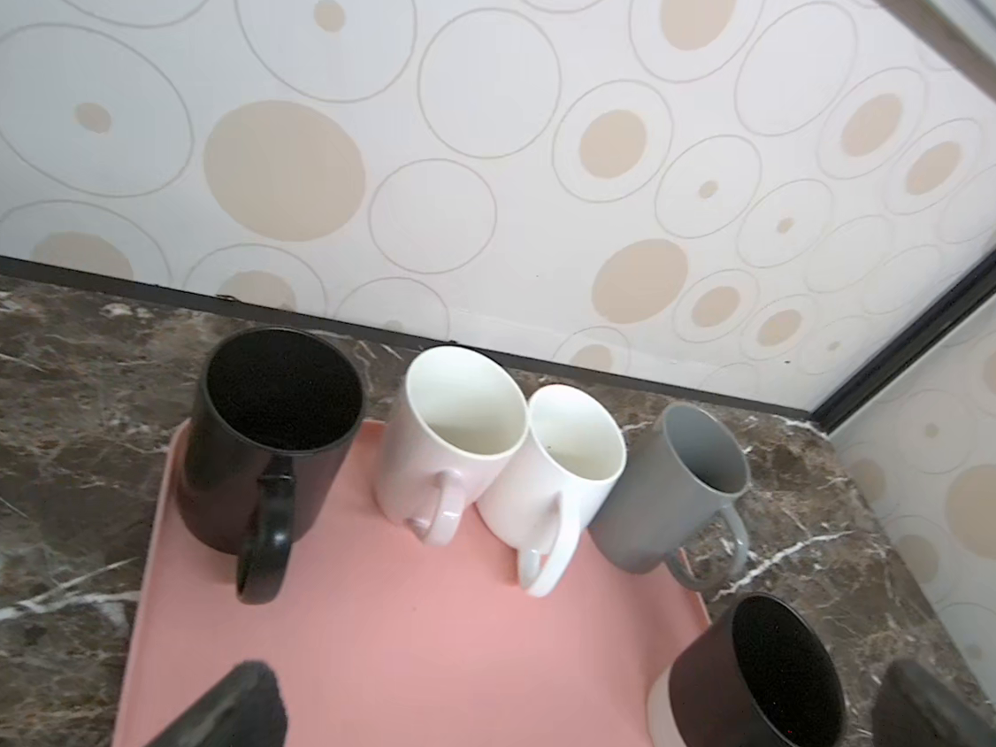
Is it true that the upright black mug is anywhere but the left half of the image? no
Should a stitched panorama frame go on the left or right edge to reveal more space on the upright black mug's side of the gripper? left
